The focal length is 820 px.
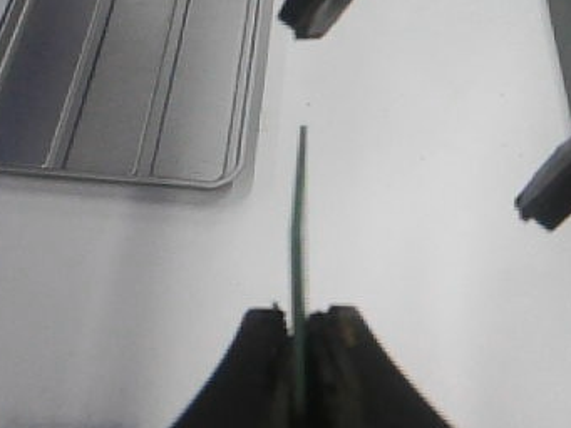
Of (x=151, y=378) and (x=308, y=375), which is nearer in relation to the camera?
(x=308, y=375)

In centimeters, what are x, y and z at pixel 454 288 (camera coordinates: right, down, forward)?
(8.0, 3.5, 39.2)

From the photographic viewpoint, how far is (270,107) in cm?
45.1

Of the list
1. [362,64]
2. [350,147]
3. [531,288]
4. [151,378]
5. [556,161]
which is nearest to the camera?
[556,161]

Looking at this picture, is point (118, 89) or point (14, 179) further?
point (118, 89)

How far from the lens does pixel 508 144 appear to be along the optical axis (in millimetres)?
443

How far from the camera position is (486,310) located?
1.265ft

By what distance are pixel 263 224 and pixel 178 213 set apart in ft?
0.140

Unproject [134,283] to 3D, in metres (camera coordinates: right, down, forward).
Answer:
(-0.070, 0.032, 0.385)

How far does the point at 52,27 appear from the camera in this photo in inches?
18.65

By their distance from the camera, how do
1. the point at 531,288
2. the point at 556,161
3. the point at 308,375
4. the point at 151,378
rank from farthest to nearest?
the point at 531,288
the point at 151,378
the point at 556,161
the point at 308,375

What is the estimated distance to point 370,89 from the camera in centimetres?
46.2

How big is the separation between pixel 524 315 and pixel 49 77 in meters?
0.279

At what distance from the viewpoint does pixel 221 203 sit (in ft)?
1.356

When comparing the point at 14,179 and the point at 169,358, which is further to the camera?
the point at 14,179

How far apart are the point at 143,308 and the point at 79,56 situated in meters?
0.165

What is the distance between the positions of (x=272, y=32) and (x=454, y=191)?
0.488ft

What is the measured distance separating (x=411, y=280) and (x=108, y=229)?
0.148 metres

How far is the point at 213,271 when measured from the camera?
15.38 inches

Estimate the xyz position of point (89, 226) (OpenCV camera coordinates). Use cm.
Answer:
(-9.5, 0.6, 40.1)

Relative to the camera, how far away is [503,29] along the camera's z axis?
19.48 inches

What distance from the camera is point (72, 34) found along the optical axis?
47.1cm

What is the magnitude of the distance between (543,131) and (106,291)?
0.815ft
